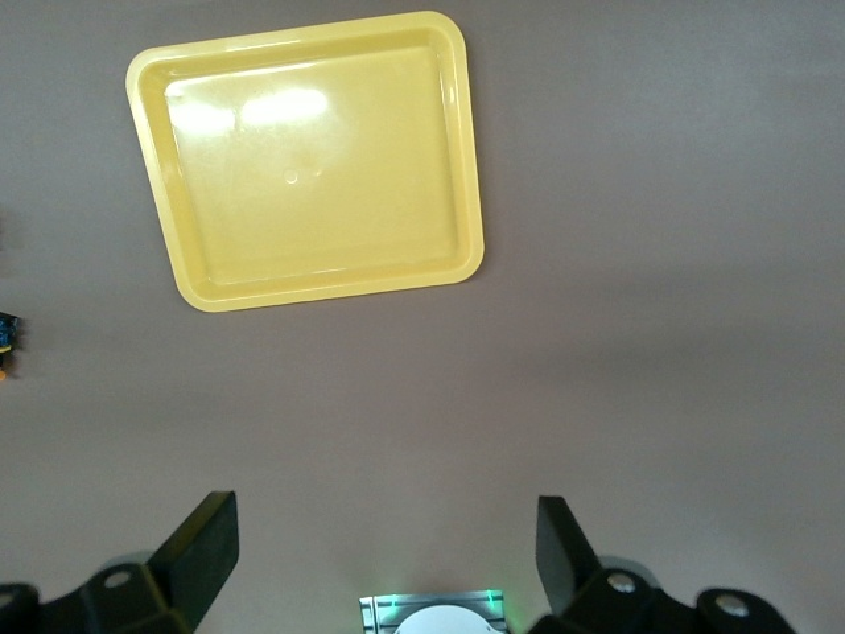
The yellow tray width?
[1] 81.5 in
[2] 13.3 in
[3] 24.3 in
[4] 44.5 in
[2]
What depth does the camera see the yellow tray at?
[1] 22.1 in
[2] 12.3 in
[3] 39.4 in
[1]
